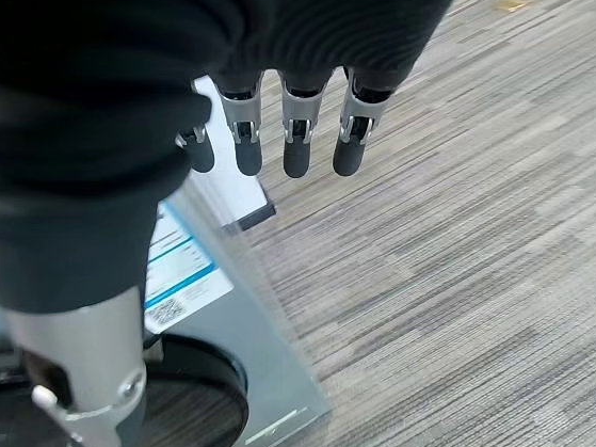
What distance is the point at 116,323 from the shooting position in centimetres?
7.0

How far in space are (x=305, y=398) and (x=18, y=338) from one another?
48.8cm

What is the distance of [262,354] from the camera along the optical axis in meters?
0.328

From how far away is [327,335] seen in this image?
681 mm

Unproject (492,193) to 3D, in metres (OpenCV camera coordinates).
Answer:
(0.443, -0.066, 0.821)

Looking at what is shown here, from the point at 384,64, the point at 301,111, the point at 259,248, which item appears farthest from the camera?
the point at 259,248

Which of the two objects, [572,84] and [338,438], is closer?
[338,438]

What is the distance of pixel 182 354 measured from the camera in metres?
0.248

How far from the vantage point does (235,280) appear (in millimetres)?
241

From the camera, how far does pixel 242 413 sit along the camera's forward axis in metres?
0.339

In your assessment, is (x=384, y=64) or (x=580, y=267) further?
(x=580, y=267)

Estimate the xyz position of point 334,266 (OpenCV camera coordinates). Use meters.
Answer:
(0.083, 0.100, 0.783)

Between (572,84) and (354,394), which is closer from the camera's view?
(354,394)

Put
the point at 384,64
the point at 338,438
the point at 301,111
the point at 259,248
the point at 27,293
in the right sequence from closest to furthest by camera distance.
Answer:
1. the point at 27,293
2. the point at 384,64
3. the point at 301,111
4. the point at 338,438
5. the point at 259,248

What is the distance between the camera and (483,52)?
1.165 meters

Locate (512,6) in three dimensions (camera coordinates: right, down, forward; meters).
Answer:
(0.749, -0.758, 1.299)

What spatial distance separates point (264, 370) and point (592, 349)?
574 mm

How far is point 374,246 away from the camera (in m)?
0.795

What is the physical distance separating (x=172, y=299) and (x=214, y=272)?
34 mm

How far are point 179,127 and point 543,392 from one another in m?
0.710

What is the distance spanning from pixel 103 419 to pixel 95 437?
0.049 feet

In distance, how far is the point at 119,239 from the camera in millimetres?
60

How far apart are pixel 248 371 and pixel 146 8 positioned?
344mm
